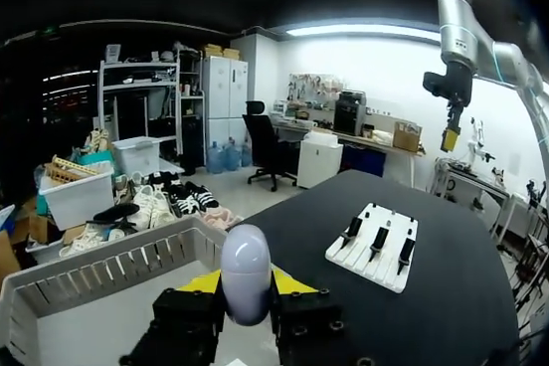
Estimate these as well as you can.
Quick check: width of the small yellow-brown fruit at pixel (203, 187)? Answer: Not found.
